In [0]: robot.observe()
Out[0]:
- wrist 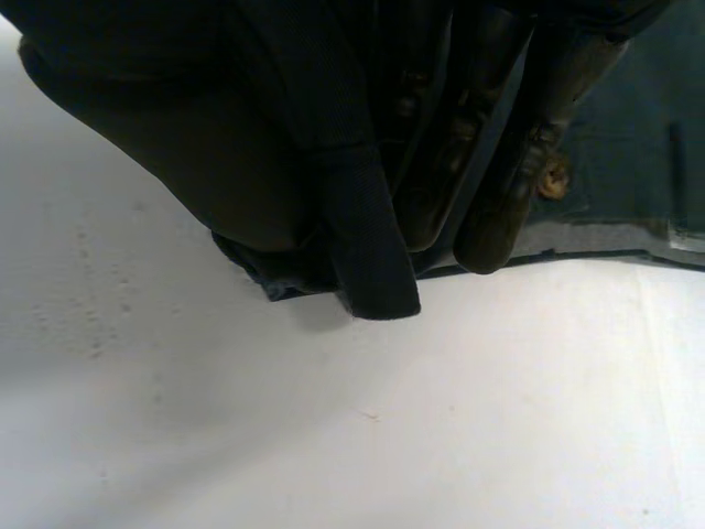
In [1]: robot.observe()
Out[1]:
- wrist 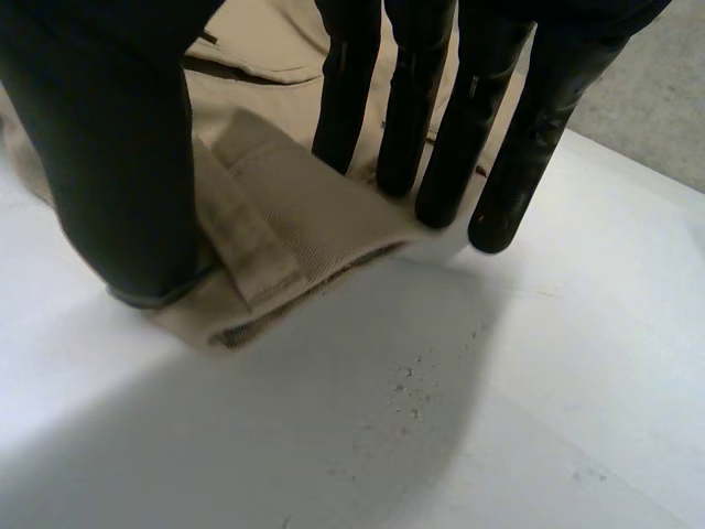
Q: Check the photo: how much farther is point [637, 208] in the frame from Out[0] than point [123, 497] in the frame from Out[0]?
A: Point [637, 208] in the frame from Out[0] is 11.3 cm farther back.
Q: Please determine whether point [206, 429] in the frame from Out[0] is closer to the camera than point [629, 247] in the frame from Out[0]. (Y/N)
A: Y.
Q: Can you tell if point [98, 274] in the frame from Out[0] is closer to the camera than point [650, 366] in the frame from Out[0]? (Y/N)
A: Y.
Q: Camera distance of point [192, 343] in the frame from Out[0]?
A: Around 11.7 cm.
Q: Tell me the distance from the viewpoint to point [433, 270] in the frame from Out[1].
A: 16.2 cm or so.
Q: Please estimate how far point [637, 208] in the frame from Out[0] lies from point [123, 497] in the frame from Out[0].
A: Roughly 24.7 cm in a straight line.
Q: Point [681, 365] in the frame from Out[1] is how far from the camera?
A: Approximately 16.7 cm.
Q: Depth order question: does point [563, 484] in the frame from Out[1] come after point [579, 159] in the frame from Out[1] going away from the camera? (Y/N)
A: N.
